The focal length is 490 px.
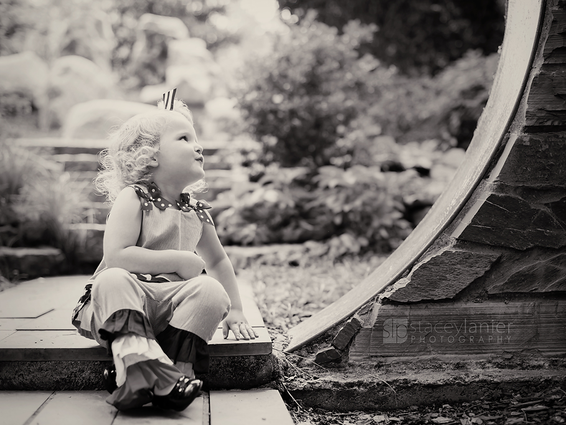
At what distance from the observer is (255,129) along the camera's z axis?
556 cm

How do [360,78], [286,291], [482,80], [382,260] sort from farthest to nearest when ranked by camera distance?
[482,80] → [360,78] → [382,260] → [286,291]

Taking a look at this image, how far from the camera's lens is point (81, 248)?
420cm

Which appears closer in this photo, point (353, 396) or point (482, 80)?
point (353, 396)

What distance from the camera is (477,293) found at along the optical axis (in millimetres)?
1932

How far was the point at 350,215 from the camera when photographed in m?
5.05

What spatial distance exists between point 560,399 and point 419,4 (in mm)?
11584

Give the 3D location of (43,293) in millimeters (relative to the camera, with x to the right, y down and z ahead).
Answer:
(-1437, 488, 2996)

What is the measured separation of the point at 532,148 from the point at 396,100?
6.47 metres

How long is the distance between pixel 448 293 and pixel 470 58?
7652mm

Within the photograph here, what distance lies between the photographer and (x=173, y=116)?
1883 mm

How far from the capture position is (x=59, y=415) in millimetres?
1572

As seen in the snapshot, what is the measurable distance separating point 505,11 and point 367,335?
153 centimetres

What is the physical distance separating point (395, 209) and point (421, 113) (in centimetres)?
336

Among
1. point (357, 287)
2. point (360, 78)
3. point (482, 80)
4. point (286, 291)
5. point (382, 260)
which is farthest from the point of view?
point (482, 80)

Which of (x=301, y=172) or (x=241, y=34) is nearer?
(x=301, y=172)

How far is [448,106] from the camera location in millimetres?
7760

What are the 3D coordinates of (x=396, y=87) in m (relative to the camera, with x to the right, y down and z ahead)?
(2.07, -2.28, 8.98)

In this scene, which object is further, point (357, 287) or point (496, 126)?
point (357, 287)

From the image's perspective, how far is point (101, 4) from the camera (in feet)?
62.4

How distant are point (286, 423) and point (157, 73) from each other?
14631 millimetres

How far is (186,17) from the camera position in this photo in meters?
22.6

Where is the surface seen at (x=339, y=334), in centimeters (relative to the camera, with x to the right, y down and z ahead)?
(22, 48, 194)
